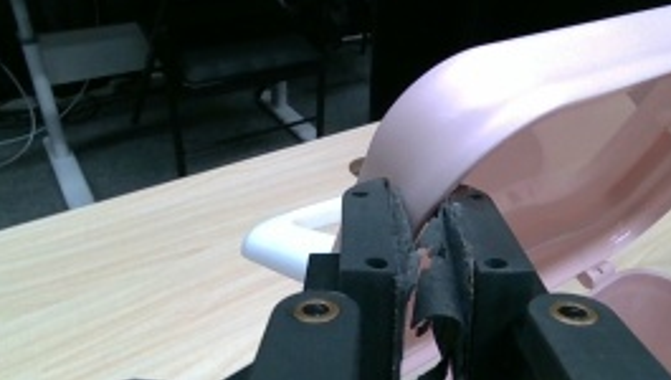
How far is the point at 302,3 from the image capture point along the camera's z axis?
1708 mm

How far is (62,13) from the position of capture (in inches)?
70.17

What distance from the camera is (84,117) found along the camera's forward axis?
1.981 metres

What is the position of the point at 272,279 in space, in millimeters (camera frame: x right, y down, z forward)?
(-51, 74, 456)

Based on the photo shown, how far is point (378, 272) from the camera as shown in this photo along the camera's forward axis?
7.8 cm

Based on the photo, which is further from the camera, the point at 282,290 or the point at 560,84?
the point at 282,290

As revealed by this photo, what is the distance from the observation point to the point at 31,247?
48.1cm

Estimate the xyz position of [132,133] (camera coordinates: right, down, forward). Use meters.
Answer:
(-0.684, -0.193, 1.912)

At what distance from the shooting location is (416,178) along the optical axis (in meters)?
0.111

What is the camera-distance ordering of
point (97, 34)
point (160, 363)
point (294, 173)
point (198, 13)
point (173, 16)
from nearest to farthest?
point (160, 363)
point (294, 173)
point (173, 16)
point (198, 13)
point (97, 34)

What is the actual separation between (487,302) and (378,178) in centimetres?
5.2

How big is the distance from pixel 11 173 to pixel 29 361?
152.1 cm

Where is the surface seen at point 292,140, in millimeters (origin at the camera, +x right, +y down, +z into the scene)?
(-146, -170, 1926)

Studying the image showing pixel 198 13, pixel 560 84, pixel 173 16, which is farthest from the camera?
pixel 198 13

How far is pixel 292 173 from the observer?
1.941ft

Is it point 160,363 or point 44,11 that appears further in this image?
point 44,11

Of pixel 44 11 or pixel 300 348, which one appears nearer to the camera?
pixel 300 348

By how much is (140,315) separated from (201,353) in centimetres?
6.3

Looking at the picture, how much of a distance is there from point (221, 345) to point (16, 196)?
145.8 centimetres

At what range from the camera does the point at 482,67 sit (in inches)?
4.34

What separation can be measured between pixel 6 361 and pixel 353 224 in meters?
0.386

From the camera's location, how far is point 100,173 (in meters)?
1.704

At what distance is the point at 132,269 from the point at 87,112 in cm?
172.1
